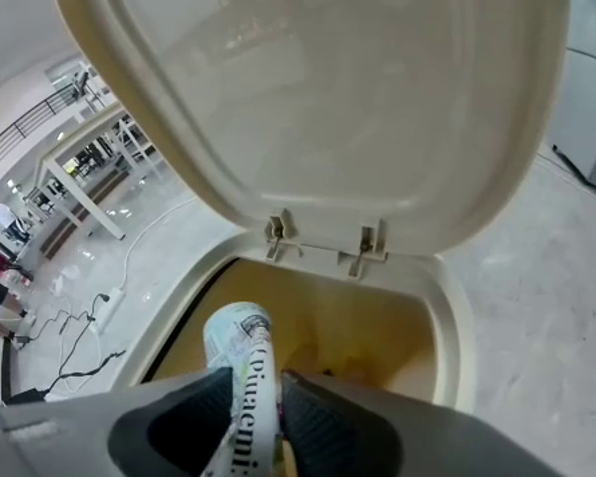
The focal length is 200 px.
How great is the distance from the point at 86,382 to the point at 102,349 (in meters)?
0.166

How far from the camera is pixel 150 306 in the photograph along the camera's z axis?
25.24 inches

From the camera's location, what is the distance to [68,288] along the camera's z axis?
33.11 inches

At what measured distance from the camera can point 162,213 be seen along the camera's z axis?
1159mm

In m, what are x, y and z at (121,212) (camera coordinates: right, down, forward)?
(-1.591, -0.305, 1.454)

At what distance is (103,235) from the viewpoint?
1.245 meters

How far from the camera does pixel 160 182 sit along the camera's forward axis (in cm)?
162.5

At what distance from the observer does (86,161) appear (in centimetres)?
427.9

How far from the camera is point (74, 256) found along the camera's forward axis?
116.7cm

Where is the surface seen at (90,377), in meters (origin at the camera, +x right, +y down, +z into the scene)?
(-0.814, 0.534, 0.429)

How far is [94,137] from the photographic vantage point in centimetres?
101.6

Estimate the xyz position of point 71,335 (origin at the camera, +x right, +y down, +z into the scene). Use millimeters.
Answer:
(-1149, 461, 571)

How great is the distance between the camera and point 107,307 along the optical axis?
0.635 metres

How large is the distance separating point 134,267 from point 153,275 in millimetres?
202
